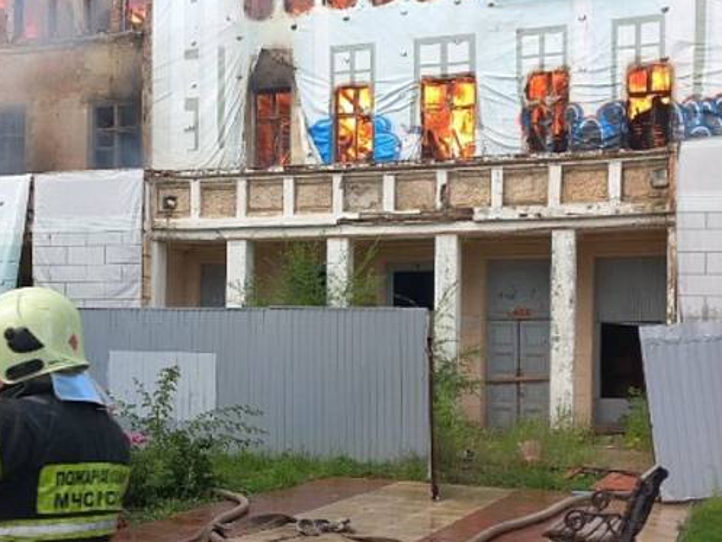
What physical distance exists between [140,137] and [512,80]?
28.0 ft

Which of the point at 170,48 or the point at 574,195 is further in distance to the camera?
the point at 170,48

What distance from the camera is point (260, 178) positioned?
78.1ft

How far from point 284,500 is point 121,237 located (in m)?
12.6

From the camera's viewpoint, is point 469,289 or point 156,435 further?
point 469,289

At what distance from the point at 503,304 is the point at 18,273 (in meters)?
10.3

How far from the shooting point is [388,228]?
22929 millimetres

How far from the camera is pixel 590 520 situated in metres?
8.63

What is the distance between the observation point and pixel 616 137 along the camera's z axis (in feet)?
74.3

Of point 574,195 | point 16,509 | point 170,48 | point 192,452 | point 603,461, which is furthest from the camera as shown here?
point 170,48

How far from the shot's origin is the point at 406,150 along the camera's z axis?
23999 millimetres

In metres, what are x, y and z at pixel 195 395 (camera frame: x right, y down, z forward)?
(-2.33, 1.76, 16.09)

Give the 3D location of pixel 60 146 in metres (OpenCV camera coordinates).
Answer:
(-7.14, -2.98, 27.15)

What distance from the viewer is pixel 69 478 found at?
9.42ft

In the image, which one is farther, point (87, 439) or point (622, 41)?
point (622, 41)

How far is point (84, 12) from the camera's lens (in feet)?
89.0

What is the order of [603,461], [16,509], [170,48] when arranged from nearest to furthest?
[16,509] → [603,461] → [170,48]

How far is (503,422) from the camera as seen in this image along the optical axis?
23.3m

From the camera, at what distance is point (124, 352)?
16731 mm

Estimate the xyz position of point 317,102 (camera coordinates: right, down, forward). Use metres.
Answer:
(-0.94, -3.55, 24.70)

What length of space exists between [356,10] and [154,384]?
1107 centimetres

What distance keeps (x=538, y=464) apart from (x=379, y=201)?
882 centimetres

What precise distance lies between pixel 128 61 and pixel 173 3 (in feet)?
5.93
